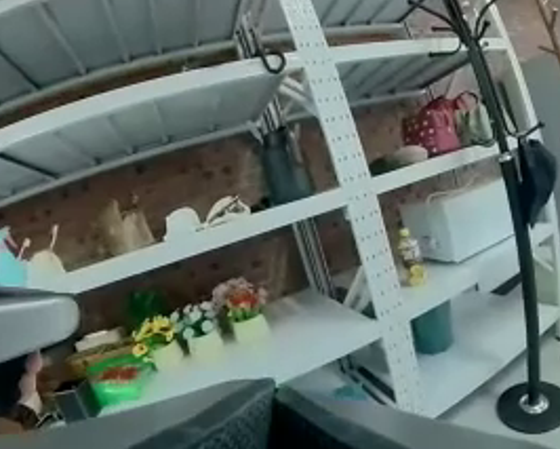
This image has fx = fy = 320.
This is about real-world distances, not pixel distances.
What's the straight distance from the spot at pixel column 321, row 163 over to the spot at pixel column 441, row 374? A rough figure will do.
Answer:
I'd say 1113 mm.
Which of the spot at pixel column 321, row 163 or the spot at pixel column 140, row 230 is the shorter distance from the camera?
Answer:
Going with the spot at pixel column 140, row 230.
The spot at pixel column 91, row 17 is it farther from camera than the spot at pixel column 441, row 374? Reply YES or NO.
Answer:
NO
